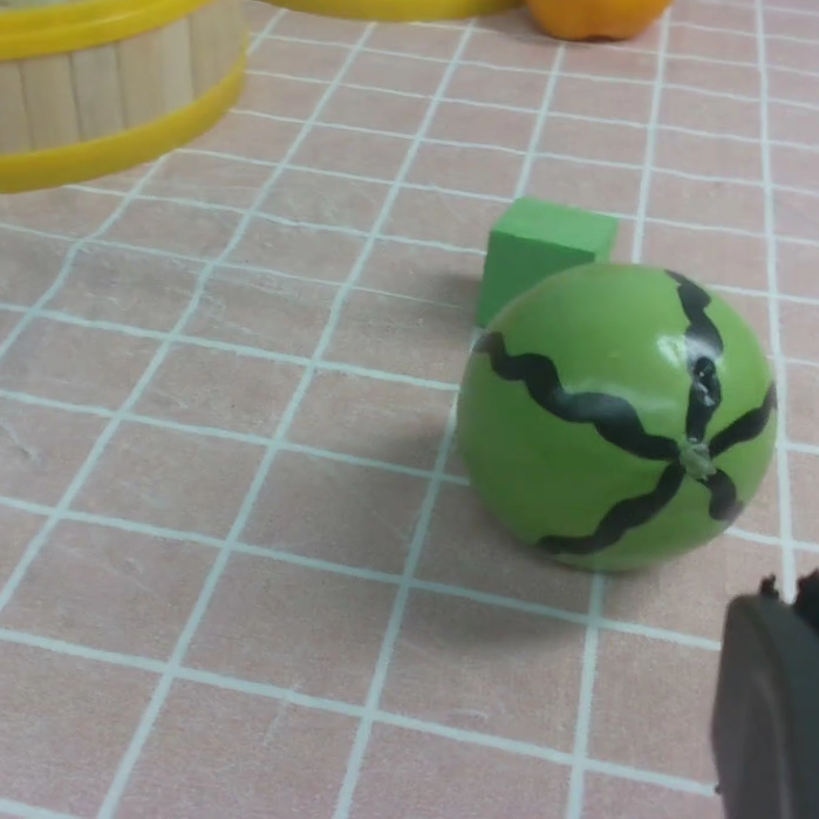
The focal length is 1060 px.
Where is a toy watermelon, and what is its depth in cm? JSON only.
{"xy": [614, 410], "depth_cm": 23.2}
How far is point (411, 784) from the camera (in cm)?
23.5
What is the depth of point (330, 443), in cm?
31.6
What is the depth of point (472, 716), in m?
0.248
